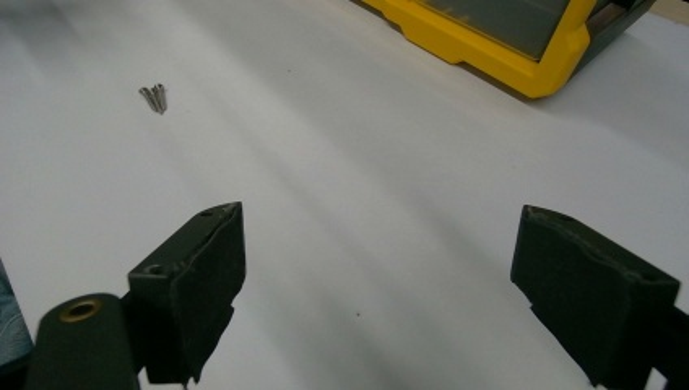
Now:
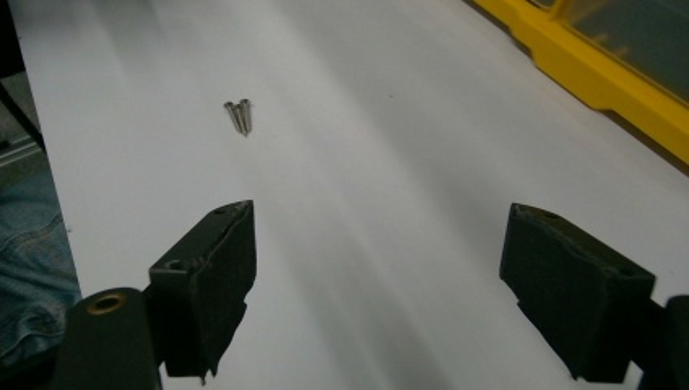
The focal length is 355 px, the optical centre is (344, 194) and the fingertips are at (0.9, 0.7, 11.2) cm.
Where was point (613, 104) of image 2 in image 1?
[464, 57]
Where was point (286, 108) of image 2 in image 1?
[198, 88]
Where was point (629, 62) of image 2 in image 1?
[470, 24]
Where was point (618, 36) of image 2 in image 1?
[460, 7]
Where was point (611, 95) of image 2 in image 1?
[461, 49]
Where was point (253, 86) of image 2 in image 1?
[165, 74]
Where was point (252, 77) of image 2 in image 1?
[165, 67]
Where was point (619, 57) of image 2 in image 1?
[464, 22]
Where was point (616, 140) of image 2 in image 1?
[471, 84]
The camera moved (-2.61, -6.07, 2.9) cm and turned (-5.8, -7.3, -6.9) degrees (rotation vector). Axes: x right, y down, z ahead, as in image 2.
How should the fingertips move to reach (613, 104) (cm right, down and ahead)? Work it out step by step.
In image 1: (464, 57)
Lens distortion: small
Corrected for the turn = (464, 57) rotated by (5.8, 7.3, 6.9) degrees = (544, 25)
Shift in y = 25 − 104 = -79 px
Pixels from centre = 25 − 194 = -169 px
Depth = (focal length × move down − pixels from centre × move ahead) / shift = (355 × (-6.07) − (-169) × 2.9) / (-79) = (-2154.85 − (-490.1)) / (-79) = -1664.75 / (-79) = 21.1 cm
Right of the camera ≈ 16.2 cm
Down from the camera ≈ -5.4 cm
From the fingertips = (right, down, depth) − fingertips = (16.2, -5.4, 21.1) − (0.9, 0.7, 11.2) = (15.3, -6.1, 9.9) cm
Between the fingers? no
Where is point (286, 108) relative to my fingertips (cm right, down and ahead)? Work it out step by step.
In image 1: (198, 88)
Lens distortion: small
Corrected for the turn = (198, 88) rotated by (5.8, 7.3, 6.9) degrees = (260, 39)
Shift in y = 39 − 108 = -69 px
Pixels from centre = 39 − 194 = -155 px
Depth = (focal length × move down − pixels from centre × move ahead) / shift = (355 × (-6.07) − (-155) × 2.9) / (-69) = (-2154.85 − (-449.5)) / (-69) = -1705.35 / (-69) = 24.7 cm
Right of the camera = (x − centre x) × depth / focal length = (286 − 344) × 24.7 / 355 = -4.0 cm
Down from the camera = (y − centre y) × depth / focal length = (108 − 194) × 24.7 / 355 = -6.0 cm
From the fingertips = (right, down, depth) − fingertips = (-4.0, -6.0, 24.7) − (0.9, 0.7, 11.2) = (-4.9, -6.7, 13.5) cm
Between the fingers? no
